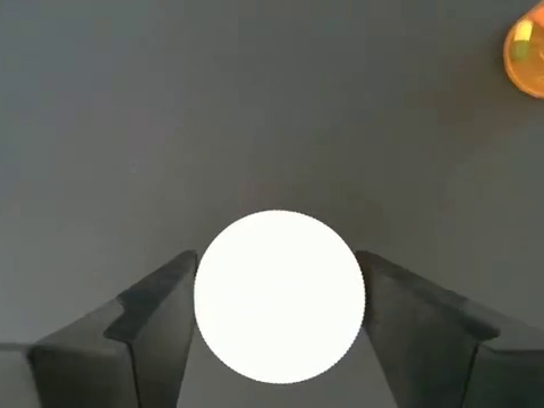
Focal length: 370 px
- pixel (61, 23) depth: 16 cm
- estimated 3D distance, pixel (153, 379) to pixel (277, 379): 4 cm
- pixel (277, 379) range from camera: 9 cm
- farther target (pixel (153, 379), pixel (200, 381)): pixel (200, 381)
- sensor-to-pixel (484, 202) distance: 17 cm
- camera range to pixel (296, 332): 9 cm
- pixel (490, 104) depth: 16 cm
